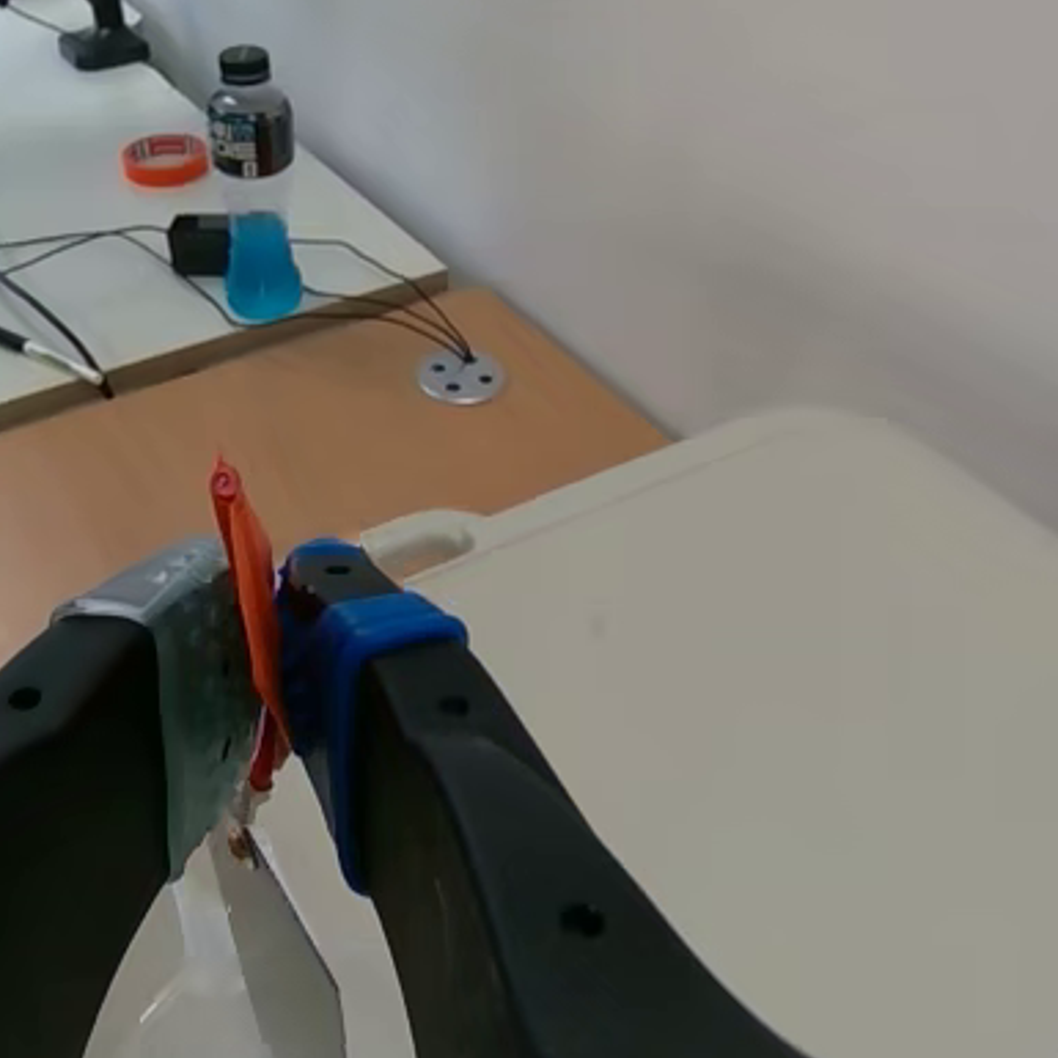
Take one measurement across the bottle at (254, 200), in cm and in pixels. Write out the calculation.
Actual span ≈ 22.7 cm
Edge pixels: (247, 47), (260, 319)
Span in pixels = sqrt((260 - 247)^2 + (319 - 47)^2) = 272 px
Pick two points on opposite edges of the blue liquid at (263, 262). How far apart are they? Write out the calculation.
Actual span ≈ 9.2 cm
Edge pixels: (263, 212), (263, 320)
Span in pixels = 320 - 212 = 108 px
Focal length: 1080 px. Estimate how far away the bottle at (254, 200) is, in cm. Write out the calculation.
Distance from the camera = focal length * actual span / span in pixels = 1080 * 22.7 / 272 = 90.1 cm
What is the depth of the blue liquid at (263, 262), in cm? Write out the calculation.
Distance from the camera = focal length * actual span / span in pixels = 1080 * 9.2 / 108 = 92.0 cm
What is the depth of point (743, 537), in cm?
45.7
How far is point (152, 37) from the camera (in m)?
1.548
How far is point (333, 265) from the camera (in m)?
1.032
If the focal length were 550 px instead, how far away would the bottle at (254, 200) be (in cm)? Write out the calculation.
Distance from the camera = focal length * actual span / span in pixels = 550 * 22.7 / 272 = 45.9 cm
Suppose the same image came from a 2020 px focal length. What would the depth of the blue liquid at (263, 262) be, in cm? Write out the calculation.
Distance from the camera = focal length * actual span / span in pixels = 2020 * 9.2 / 108 = 172.1 cm
